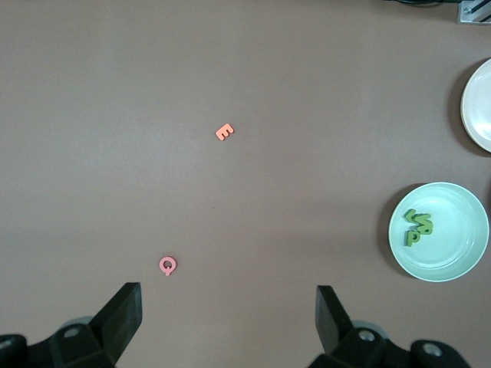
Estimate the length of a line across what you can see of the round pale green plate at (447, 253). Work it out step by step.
Real size ≈ 19.8 cm
Opposite edges: (439, 182), (439, 281)
Size in pixels = 281 − 182 = 99 px
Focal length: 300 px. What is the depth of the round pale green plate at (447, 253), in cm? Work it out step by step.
Distance = focal length × real size ÷ size in pixels = 300 × 19.8 ÷ 99 = 60.0 cm
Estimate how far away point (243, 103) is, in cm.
59.2
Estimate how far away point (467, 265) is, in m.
0.589
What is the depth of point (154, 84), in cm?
59.0
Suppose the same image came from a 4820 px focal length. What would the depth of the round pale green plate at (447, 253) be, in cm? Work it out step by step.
Distance = focal length × real size ÷ size in pixels = 4820 × 19.8 ÷ 99 = 964.0 cm
